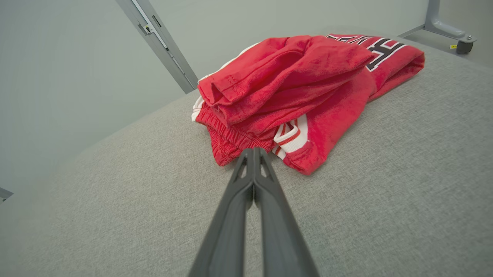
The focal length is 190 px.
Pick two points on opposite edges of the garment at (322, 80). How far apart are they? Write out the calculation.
Actual size ~ 21.8 cm
Endpoints: (213, 154), (386, 38)
Size in the image = sqrt((386 - 213)**2 + (154 - 38)**2) = 208 px
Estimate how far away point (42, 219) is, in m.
0.285
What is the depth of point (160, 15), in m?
0.539
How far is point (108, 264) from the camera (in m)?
0.183
